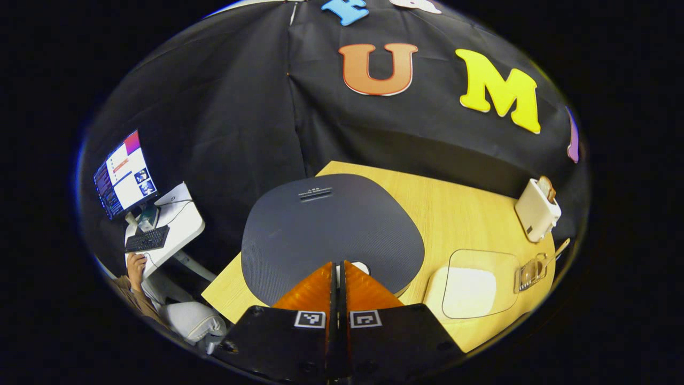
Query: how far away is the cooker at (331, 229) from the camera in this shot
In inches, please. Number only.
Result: 7.6
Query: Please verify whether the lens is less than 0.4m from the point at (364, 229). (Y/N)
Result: Y.
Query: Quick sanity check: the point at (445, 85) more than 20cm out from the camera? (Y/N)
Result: Y.
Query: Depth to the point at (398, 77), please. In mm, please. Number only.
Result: 418
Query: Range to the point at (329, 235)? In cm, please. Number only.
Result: 18.6
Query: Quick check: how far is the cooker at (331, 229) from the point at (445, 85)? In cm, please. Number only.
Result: 56.7
